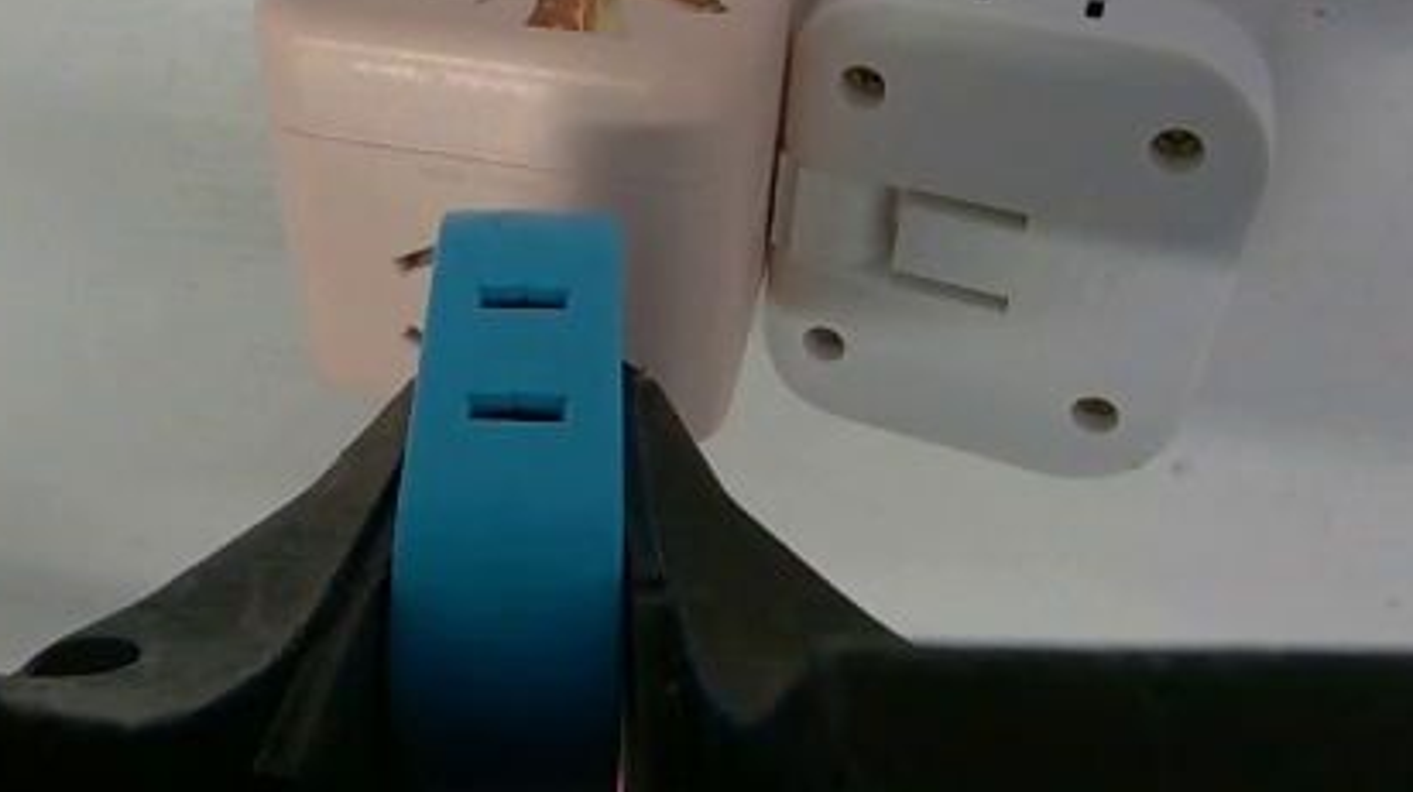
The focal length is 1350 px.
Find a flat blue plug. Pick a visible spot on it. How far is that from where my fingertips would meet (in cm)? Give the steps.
Where the fingertips would meet: at (533, 411), depth ≈ 14.9 cm
Flat blue plug: at (519, 598), depth ≈ 8.9 cm
Forward = object depth − fingertip depth = 8.9 − 14.9 = -6.0 cm
Right of the fingertips ≈ 0.1 cm
Down from the fingertips ≈ 0.5 cm
Total distance = √(forward² + right² + down²) = √((-6.0)² + 0.1² + 0.5²) = 6.0 cm
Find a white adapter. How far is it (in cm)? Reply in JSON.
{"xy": [1020, 252], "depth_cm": 16.7}
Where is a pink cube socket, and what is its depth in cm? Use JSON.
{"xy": [523, 84], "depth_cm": 14.0}
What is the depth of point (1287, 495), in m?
0.217
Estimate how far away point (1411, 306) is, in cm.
19.2
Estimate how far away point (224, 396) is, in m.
0.271
